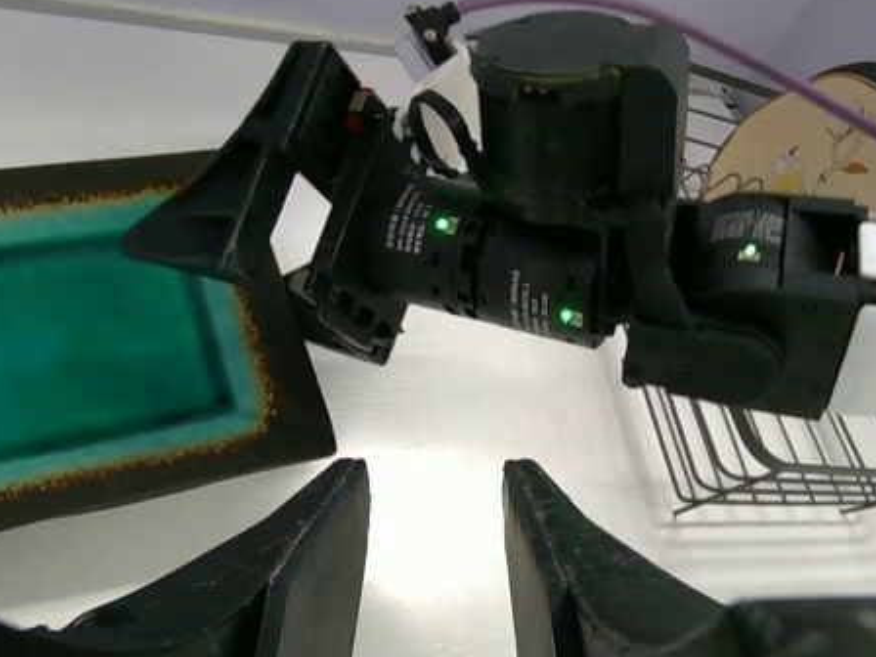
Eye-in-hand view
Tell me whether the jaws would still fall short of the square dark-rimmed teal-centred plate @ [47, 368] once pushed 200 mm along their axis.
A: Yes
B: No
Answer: B
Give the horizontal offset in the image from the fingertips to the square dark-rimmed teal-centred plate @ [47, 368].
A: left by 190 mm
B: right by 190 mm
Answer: A
